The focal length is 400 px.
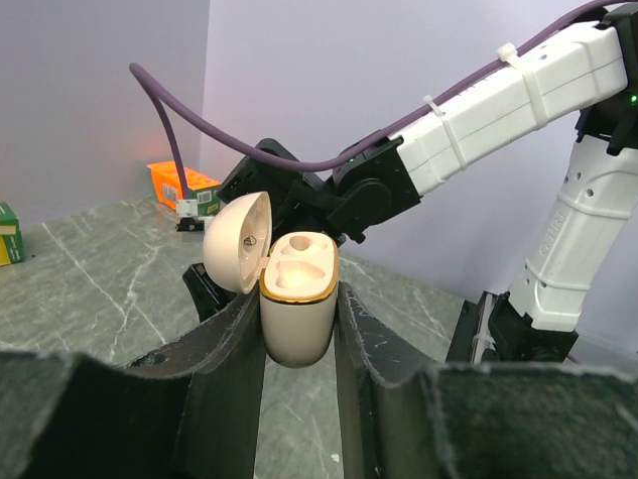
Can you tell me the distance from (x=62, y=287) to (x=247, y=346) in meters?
0.566

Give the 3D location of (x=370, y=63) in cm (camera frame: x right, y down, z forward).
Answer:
(9.3, -32.0, 71.4)

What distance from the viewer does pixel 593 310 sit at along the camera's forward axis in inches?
27.06

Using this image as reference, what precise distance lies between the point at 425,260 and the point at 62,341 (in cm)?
62.2

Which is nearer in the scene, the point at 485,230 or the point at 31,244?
the point at 31,244

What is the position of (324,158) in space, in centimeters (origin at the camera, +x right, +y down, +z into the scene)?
(1.0, -16.7, 81.8)

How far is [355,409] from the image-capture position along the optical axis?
2.71 inches

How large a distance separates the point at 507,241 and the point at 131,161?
2.475ft

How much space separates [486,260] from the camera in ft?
2.432

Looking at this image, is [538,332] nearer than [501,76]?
No

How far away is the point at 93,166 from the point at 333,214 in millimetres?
617

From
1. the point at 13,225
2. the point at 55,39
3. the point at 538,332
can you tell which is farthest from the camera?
the point at 55,39

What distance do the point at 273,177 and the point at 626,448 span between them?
1.038 ft

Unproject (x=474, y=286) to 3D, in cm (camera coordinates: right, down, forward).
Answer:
(30.4, 9.3, 76.9)

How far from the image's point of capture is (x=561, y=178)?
64.0 cm

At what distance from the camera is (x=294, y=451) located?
0.398m

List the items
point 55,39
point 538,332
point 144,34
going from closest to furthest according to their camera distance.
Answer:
1. point 538,332
2. point 55,39
3. point 144,34

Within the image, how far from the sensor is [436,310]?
68.5 cm

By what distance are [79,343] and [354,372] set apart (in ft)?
1.659

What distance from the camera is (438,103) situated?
33.2 centimetres

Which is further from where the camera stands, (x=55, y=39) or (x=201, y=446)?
(x=55, y=39)

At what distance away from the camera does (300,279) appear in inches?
4.73

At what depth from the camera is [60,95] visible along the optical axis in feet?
2.108
